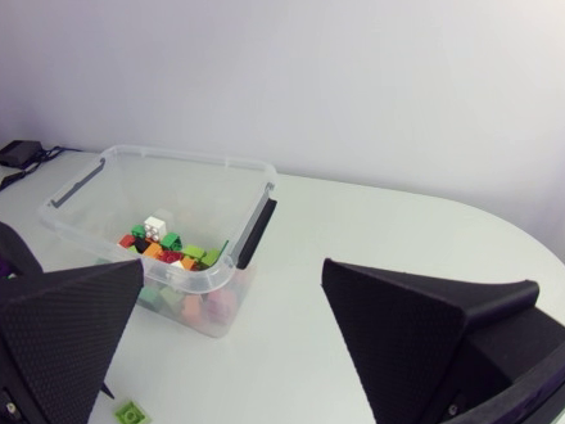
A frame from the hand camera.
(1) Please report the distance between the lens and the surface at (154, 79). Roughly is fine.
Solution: 58 centimetres
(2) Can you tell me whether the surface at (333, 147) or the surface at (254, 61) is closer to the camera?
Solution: the surface at (254, 61)
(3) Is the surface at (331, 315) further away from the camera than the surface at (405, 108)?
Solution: no
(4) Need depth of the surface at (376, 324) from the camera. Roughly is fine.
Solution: 7 centimetres
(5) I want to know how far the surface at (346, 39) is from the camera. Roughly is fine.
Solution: 45 centimetres
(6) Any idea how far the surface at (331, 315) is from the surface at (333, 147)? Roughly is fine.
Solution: 36 centimetres
